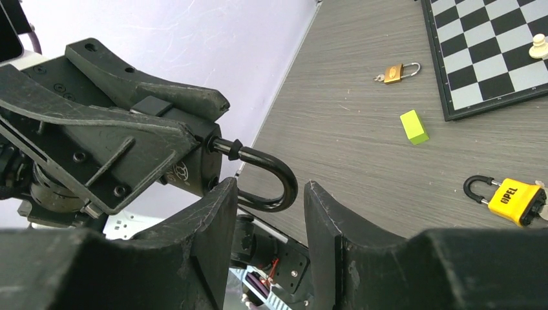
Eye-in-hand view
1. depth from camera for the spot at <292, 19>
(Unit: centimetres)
About 88 centimetres
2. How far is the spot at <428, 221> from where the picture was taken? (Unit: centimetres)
About 39 centimetres
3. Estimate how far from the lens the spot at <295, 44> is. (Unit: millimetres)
About 903 millimetres
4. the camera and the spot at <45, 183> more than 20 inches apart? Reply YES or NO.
NO
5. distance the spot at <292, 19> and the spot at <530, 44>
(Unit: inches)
About 25 inches
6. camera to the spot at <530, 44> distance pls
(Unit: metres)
About 0.38 metres
